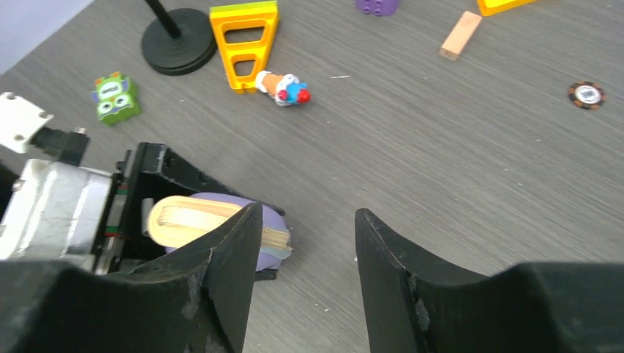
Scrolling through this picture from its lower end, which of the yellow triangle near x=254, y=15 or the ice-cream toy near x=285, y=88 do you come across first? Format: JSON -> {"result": "the ice-cream toy"}
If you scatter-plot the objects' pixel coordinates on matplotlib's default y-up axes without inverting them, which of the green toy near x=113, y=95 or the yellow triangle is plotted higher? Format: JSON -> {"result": "the green toy"}
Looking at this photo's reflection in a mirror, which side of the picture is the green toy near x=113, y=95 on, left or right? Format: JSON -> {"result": "right"}
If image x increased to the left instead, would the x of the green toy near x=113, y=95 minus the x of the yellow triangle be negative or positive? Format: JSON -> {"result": "positive"}
